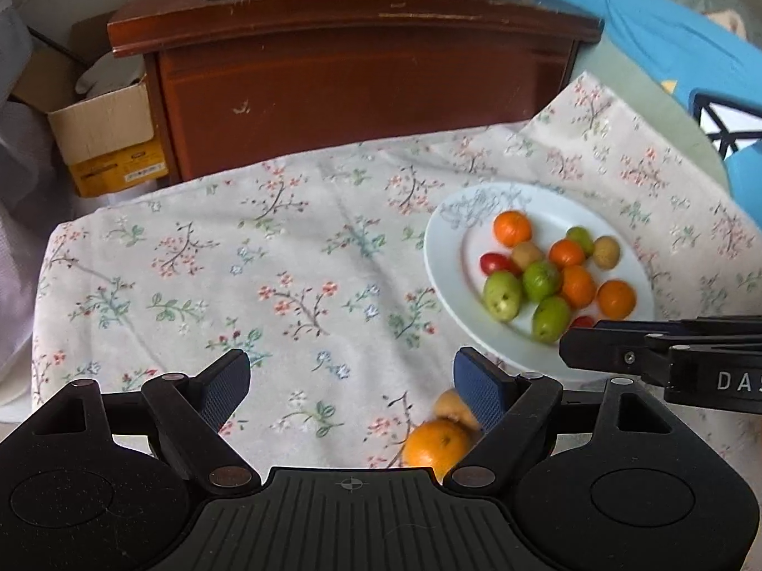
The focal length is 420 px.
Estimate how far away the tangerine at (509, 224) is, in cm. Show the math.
Physical size ≈ 2.7 cm
Opposite edges: (504, 212), (518, 243)
Apparent size = √((518 − 504)² + (243 − 212)²) = 34 px
Distance = focal length × physical size ÷ apparent size = 420 × 2.7 ÷ 34 = 33.4 cm
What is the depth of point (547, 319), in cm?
25.0
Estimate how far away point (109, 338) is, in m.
0.248
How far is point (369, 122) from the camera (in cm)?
38.2
